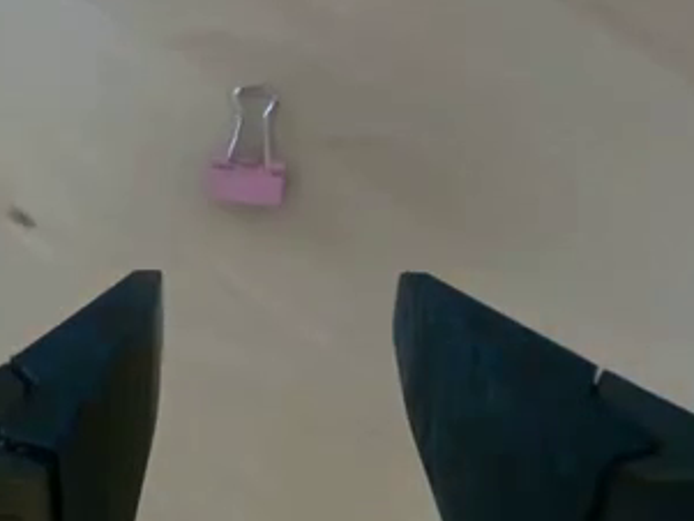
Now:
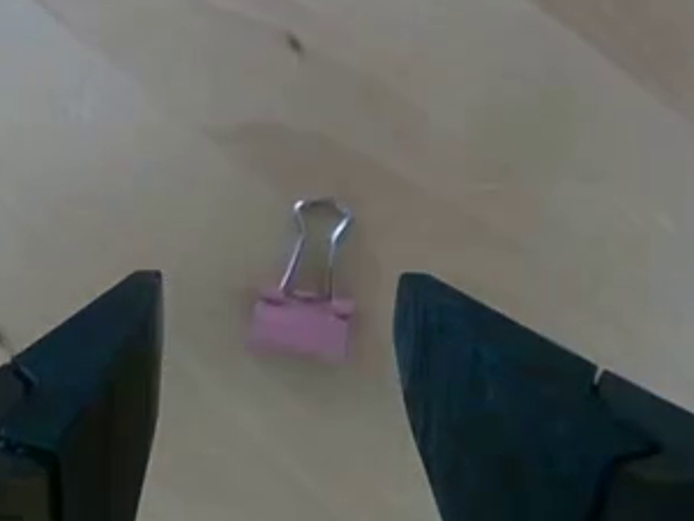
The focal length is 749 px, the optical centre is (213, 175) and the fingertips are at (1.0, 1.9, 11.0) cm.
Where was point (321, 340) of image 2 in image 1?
[263, 196]
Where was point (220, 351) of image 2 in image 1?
[186, 210]
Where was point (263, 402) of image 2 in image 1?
[223, 246]
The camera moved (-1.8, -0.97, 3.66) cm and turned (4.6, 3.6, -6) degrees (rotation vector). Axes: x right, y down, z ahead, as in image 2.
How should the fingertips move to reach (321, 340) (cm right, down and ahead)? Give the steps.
Match in image 1: (263, 196)
Lens distortion: small
Corrected for the turn = (263, 196) rotated by (-4.6, -3.6, 6) degrees = (210, 259)
Disparity in x = 210 - 321 = -111 px
Pixels from centre = 210 - 213 = -3 px
Depth = (focal length · move right - pixels from centre · move ahead) / disparity = (749 · (-1.8) - (-3) · 3.66) / (-111) = (-1348.2 - (-10.98)) / (-111) = -1337.22 / (-111) = 12.0 cm
Right of the camera = (x - centre x) · depth / focal length = (321 - 213) · 12.0 / 749 = 1.7 cm
Down from the camera = (y - centre y) · depth / focal length = (340 - 175) · 12.0 / 749 = 2.6 cm
Offset = (right, down, depth) - fingertips = (1.7, 2.6, 12.0) - (1.0, 1.9, 11.0) = (0.7, 0.7, 1.0) cm
Between the fingers? maybe
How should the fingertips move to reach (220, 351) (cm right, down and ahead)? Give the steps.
Match in image 1: (186, 210)
Lens distortion: small
Corrected for the turn = (186, 210) rotated by (-4.6, -3.6, 6) degrees = (132, 265)
Disparity in x = 132 - 220 = -88 px
Pixels from centre = 132 - 213 = -81 px
Depth = (focal length · move right - pixels from centre · move ahead) / disparity = (749 · (-1.8) - (-81) · 3.66) / (-88) = (-1348.2 - (-296.46)) / (-88) = -1051.74 / (-88) = 12.0 cm
Right of the camera = (x - centre x) · depth / focal length = (220 - 213) · 12.0 / 749 = 0.1 cm
Down from the camera = (y - centre y) · depth / focal length = (351 - 175) · 12.0 / 749 = 2.8 cm
Offset = (right, down, depth) - fingertips = (0.1, 2.8, 12.0) - (1.0, 1.9, 11.0) = (-0.9, 0.9, 1.0) cm
Between the fingers? maybe
